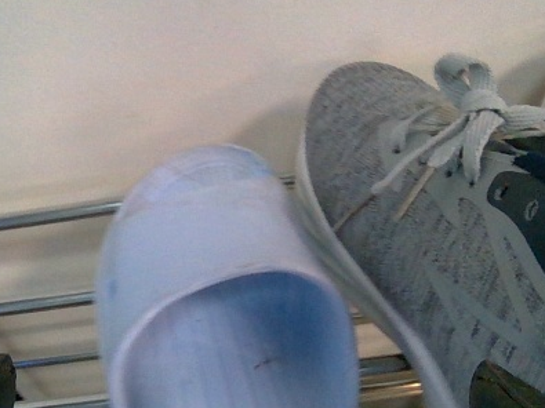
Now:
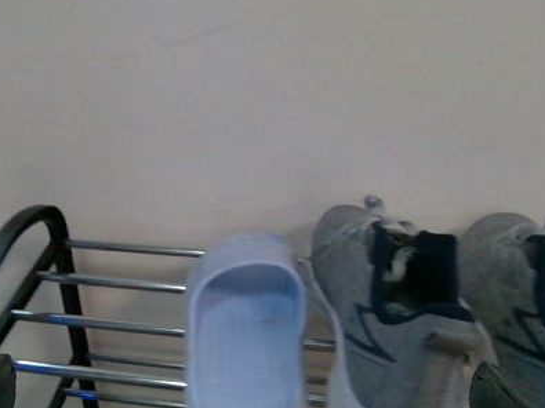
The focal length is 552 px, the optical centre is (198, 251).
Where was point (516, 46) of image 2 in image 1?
out of view
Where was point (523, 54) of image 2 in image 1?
out of view
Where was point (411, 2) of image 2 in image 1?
out of view
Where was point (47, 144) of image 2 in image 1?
out of view
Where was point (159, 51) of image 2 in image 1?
out of view
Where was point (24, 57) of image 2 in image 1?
out of view
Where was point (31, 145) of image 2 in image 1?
out of view
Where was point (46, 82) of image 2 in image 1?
out of view
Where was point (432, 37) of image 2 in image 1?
out of view
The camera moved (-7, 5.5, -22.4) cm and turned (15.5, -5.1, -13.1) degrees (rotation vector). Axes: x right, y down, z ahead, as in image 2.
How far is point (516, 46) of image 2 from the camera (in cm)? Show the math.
Match in image 1: out of view, so can't triangulate
Depth by eye ≈ 45.0 cm
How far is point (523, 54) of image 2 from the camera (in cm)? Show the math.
Match in image 1: out of view, so can't triangulate
Depth by eye ≈ 45.2 cm
